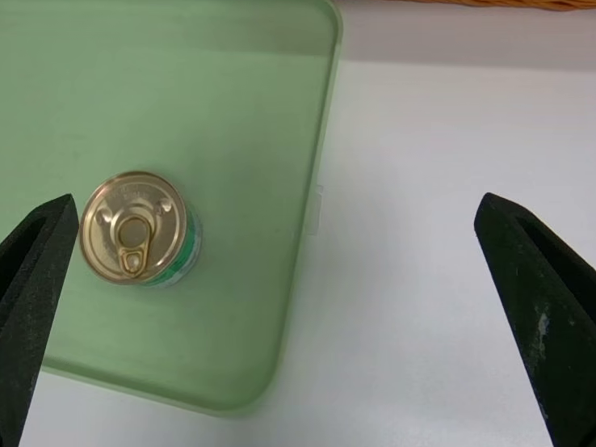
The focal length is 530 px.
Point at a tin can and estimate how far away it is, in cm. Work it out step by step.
Pixel: (140, 227)
Edge pixels: (140, 171), (140, 284)
Size in the image = 284 - 171 = 113 px
Physical size ≈ 6.5 cm
Distance from the camera = focal length · physical size / size in the image = 530 · 6.5 / 113 = 30.5 cm
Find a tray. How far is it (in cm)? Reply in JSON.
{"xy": [33, 87], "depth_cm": 38.3}
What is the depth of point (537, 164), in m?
0.290
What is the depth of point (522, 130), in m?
0.296
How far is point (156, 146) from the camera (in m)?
0.347
